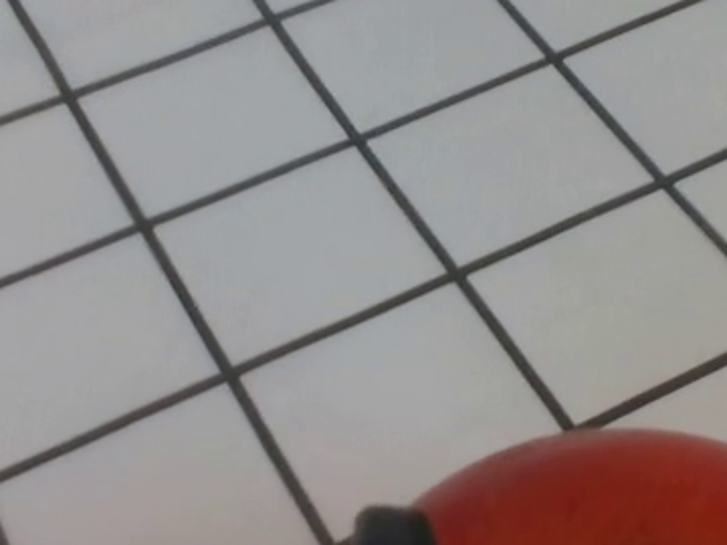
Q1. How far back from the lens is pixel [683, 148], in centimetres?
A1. Its depth is about 24.7 cm.

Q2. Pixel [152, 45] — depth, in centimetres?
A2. It's roughly 26.7 cm from the lens.

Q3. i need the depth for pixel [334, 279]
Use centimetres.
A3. Approximately 23.0 cm.

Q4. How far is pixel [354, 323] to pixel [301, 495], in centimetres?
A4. Straight line: 3.6 cm.

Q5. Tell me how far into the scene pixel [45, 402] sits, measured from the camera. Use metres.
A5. Somewhere near 0.215 m.

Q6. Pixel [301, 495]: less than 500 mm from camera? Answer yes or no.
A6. Yes

